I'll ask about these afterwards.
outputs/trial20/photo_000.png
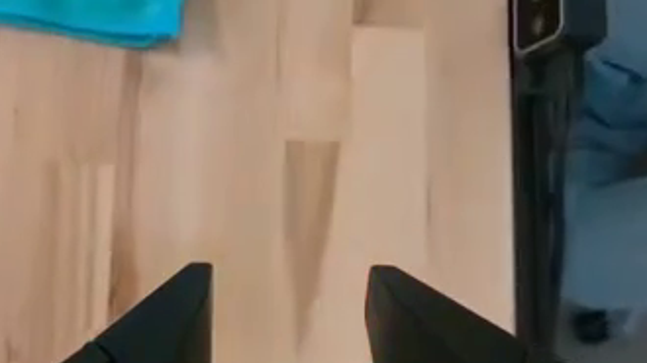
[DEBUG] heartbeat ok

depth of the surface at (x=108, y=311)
33.2 cm

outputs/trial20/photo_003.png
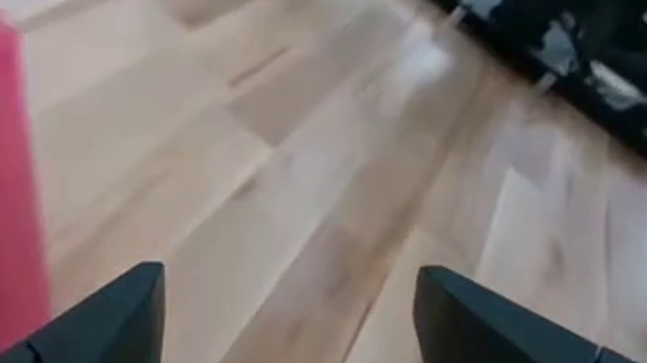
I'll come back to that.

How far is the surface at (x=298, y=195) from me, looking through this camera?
34.4 cm

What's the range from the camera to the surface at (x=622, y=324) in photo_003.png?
43.7 cm

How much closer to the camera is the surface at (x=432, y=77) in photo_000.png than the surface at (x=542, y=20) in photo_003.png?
24.5 cm

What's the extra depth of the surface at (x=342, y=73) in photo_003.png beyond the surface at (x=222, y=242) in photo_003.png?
17.6 cm

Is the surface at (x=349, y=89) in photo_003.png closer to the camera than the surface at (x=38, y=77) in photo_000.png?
no

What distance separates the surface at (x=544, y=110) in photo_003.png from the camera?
62.3 cm

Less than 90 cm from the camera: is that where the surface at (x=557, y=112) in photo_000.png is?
yes

